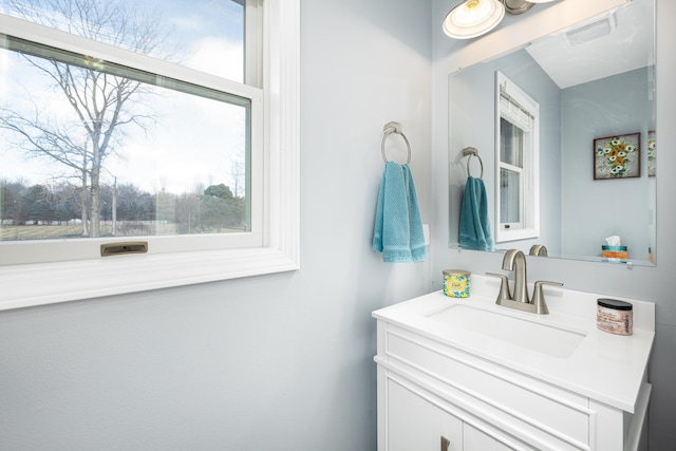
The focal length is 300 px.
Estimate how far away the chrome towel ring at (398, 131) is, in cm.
127.3
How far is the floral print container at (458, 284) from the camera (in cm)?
130.9
